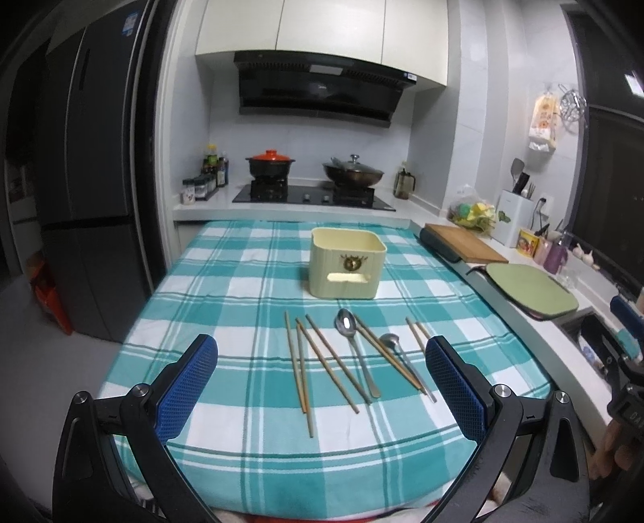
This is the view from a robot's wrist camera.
**I want the one farther from the camera, the cream utensil holder near [346, 264] or the wok near [353, 173].**
the wok

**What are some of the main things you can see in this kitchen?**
There is a table with a checked cloth, chopsticks, spoons, a cream container, two pots on a stove, a range hood and a dark fridge.

**What's the distance from my viewpoint to the teal checked tablecloth near [242, 290]?**
approx. 0.549 meters

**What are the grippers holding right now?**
Nothing, they are empty

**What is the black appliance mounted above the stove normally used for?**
Drawing away cooking smoke and steam

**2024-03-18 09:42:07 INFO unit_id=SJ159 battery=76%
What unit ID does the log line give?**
The unit ID in the log line is SJ159.

